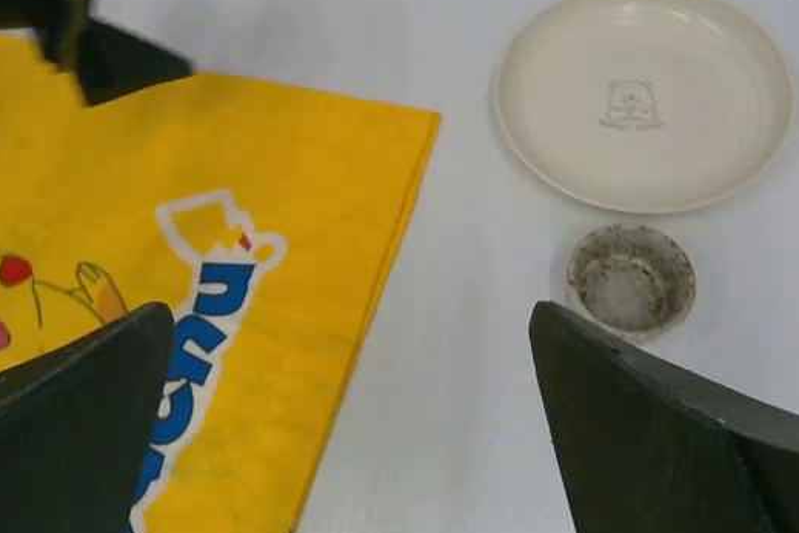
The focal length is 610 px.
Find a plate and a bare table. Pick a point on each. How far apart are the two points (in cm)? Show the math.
Plate: pixel (642, 93), depth ≈ 44.4 cm
Bare table: pixel (458, 439), depth ≈ 37.3 cm
Gap in the image plane ≈ 27.4 cm
Depth gap = 44.4 - 37.3 = 7.1 cm
Distance = √(gap in the image plane² + depth gap²) = √(27.4² + 7.1²) = 28.3 cm
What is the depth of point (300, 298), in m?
0.430
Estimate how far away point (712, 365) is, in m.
0.363
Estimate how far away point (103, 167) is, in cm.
51.1
